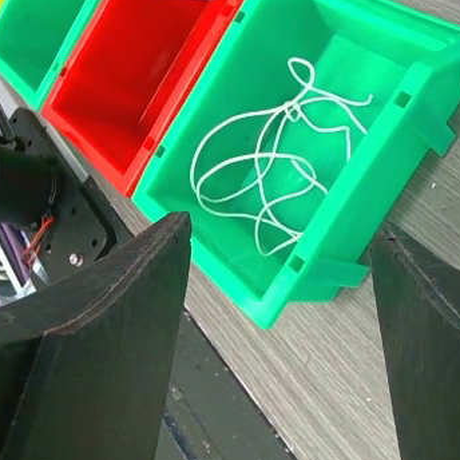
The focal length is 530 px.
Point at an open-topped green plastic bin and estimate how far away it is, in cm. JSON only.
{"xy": [368, 44], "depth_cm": 32.2}
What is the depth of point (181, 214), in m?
0.151
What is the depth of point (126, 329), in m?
0.093
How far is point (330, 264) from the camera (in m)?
0.257
